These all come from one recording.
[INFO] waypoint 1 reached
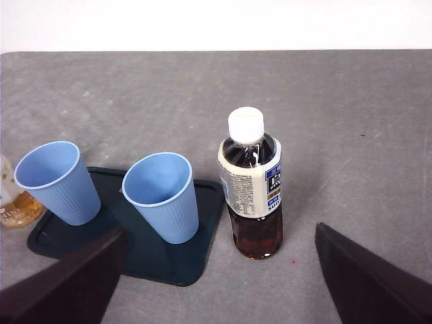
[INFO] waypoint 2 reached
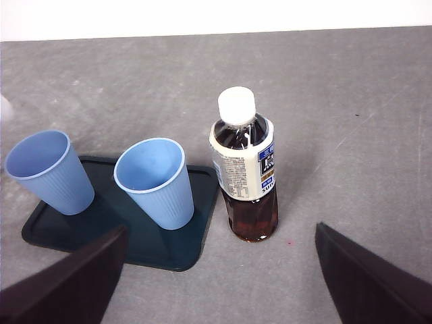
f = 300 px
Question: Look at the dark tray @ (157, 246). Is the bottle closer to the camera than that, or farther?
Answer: Closer

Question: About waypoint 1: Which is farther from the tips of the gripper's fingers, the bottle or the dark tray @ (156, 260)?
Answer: The dark tray

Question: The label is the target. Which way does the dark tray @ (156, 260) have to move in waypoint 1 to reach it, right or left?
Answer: Right

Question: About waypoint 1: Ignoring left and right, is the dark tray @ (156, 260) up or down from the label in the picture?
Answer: Down

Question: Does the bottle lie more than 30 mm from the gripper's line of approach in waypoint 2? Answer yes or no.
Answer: No

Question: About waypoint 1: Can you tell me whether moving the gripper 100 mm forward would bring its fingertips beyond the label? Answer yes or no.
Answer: No

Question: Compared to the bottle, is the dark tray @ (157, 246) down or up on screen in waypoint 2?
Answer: Down

